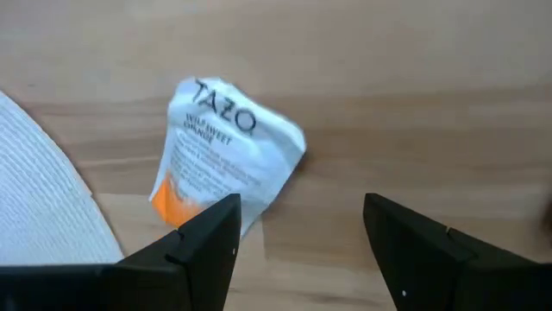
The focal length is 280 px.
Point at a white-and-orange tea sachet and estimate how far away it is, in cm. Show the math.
Location: (229, 164)
Edges: (166, 133), (274, 200)
Apparent size = sqrt((274 - 166)**2 + (200 - 133)**2) = 127 px
Real size ~ 6.0 cm
Depth = focal length * real size / apparent size = 280 * 6.0 / 127 = 13.2 cm
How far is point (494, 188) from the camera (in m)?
0.101
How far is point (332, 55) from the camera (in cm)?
10.4
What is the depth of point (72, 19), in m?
0.133
